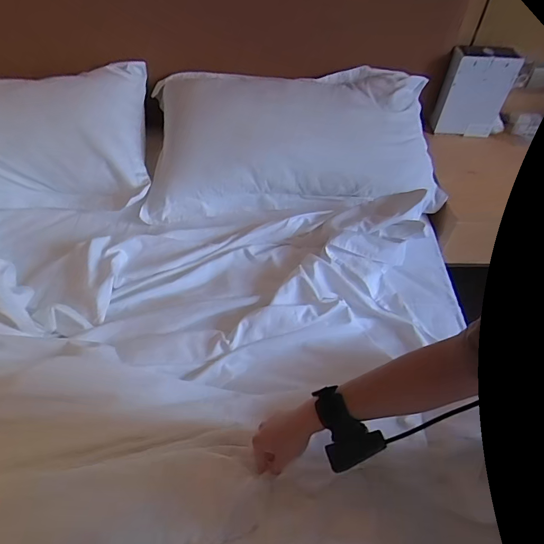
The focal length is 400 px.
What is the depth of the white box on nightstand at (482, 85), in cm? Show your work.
Endpoints: (492, 46), (463, 136)
Real size ≈ 27.7 cm
Size in the image = √((492 - 463)² + (136 - 46)²) = 95 px
Distance from the camera = focal length · real size / size in the image = 400 · 27.7 / 95 = 116.6 cm
